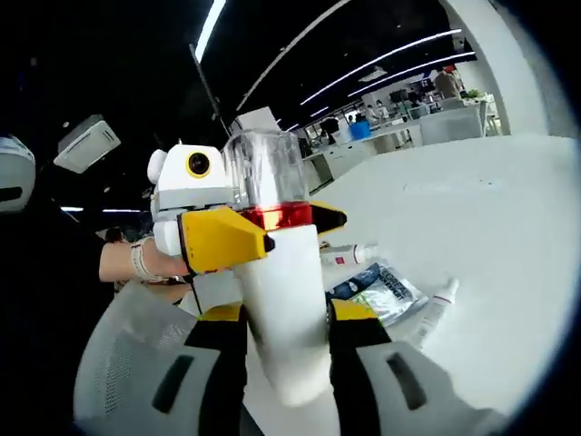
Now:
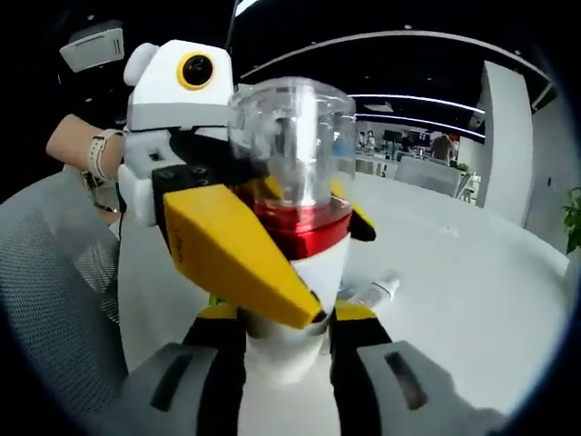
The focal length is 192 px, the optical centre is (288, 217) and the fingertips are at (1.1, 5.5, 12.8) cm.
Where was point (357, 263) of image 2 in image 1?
[417, 275]
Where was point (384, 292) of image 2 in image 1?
[445, 302]
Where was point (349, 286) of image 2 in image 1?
[417, 308]
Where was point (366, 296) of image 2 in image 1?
[430, 313]
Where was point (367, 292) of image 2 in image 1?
[431, 308]
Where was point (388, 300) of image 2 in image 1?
[450, 309]
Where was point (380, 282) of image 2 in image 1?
[440, 293]
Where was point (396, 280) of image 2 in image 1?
[454, 282]
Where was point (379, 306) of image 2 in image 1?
[442, 319]
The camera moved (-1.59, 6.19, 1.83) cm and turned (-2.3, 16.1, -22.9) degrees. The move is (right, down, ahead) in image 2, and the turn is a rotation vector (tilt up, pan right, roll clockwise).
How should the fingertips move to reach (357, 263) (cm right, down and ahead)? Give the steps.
In image 1: (417, 275)
Lens distortion: too large to triangulate
Depth ≈ 24.5 cm
Right of the camera ≈ 9.4 cm
Down from the camera ≈ 6.3 cm
From the fingertips = (right, down, depth) - fingertips = (9.4, 6.3, 24.5) - (1.1, 5.5, 12.8) = (8.3, 0.8, 11.7) cm
Would closing now pinch that exact spot? no
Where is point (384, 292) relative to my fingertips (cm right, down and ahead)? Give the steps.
In image 1: (445, 302)
Lens distortion: too large to triangulate
Depth ≈ 15.6 cm
Right of the camera ≈ 9.2 cm
Down from the camera ≈ 7.1 cm
From the fingertips = (right, down, depth) - fingertips = (9.2, 7.1, 15.6) - (1.1, 5.5, 12.8) = (8.1, 1.6, 2.8) cm
Would closing now pinch that exact spot? no
